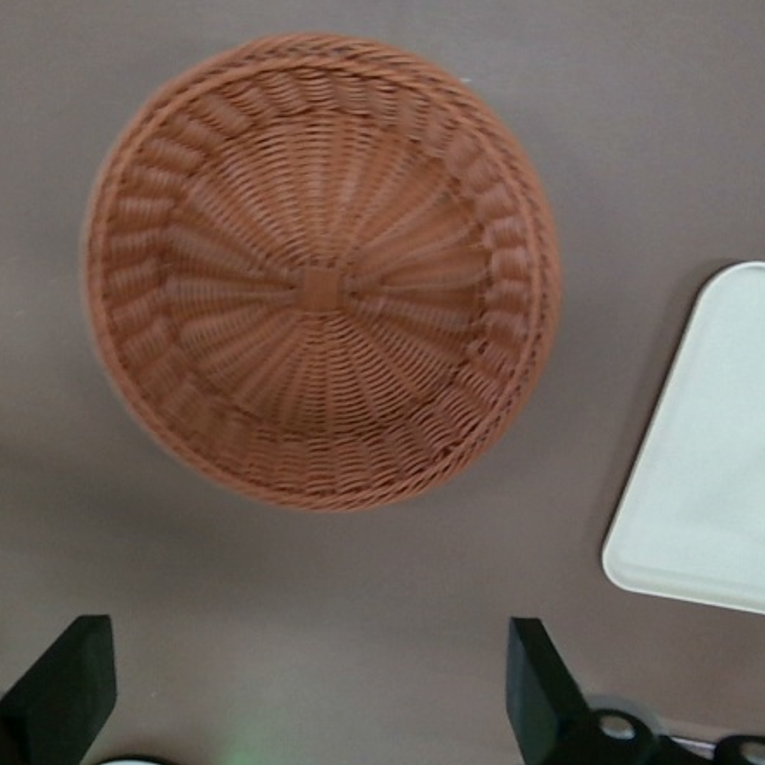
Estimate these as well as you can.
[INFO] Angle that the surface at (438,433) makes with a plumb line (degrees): 37
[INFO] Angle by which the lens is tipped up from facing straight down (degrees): 19
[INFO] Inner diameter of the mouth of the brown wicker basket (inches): 10.7
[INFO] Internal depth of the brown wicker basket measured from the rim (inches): 1.8
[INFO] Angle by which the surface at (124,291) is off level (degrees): 61
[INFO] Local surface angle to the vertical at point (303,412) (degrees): 89
